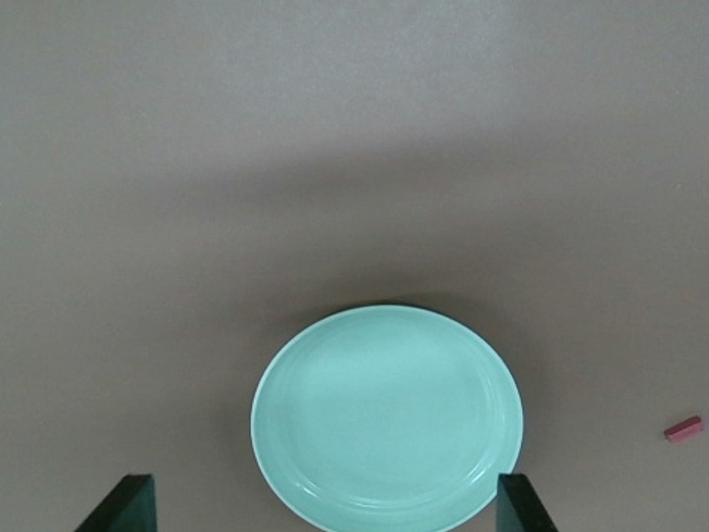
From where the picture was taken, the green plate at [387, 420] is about 43.9 centimeters away.
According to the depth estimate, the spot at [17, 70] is 37.8 centimeters from the camera.
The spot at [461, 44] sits 36.9 centimeters from the camera.
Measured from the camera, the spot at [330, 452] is 44.6 centimeters away.
